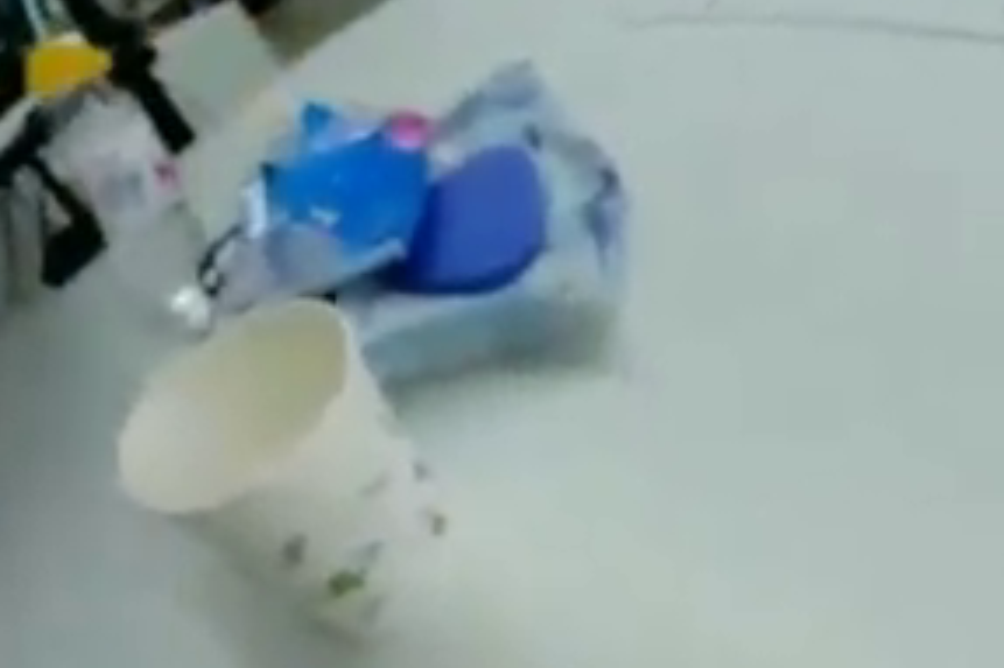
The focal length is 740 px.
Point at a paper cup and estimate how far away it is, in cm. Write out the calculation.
Pixel: (239, 396)
Edges: (169, 364), (440, 537)
Span in pixels = √((440 − 169)² + (537 − 364)²) = 322 px
Real span ≈ 9.0 cm
Distance from the camera = focal length × real span ÷ span in pixels = 740 × 9.0 ÷ 322 = 20.7 cm
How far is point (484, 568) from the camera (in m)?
0.21
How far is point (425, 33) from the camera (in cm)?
61.1
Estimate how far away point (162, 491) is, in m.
0.18
